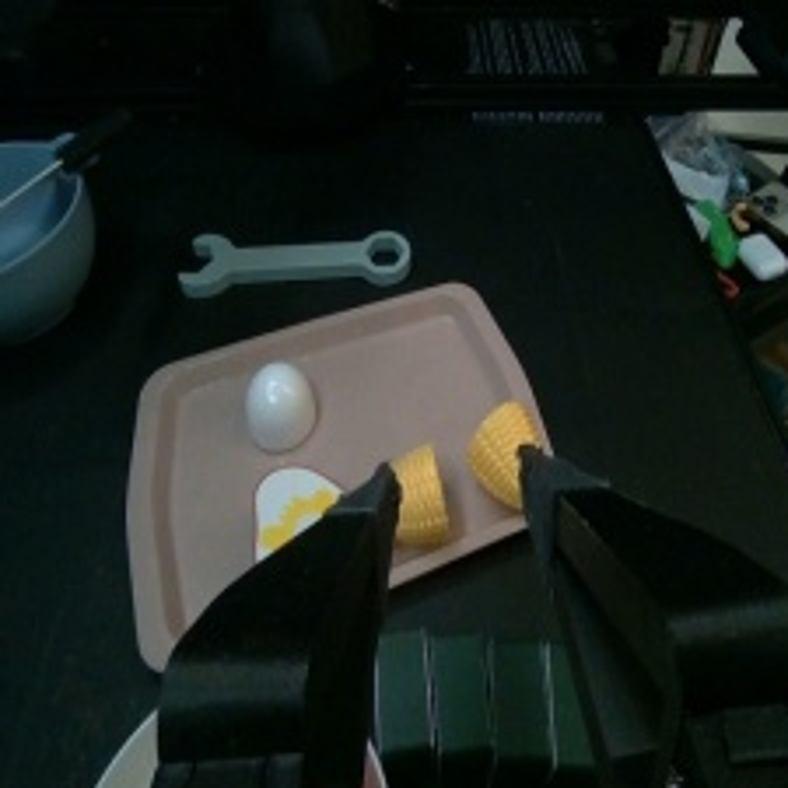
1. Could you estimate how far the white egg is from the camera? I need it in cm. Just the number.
30.5
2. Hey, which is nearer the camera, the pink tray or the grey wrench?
pink tray
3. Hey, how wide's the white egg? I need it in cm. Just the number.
3.8
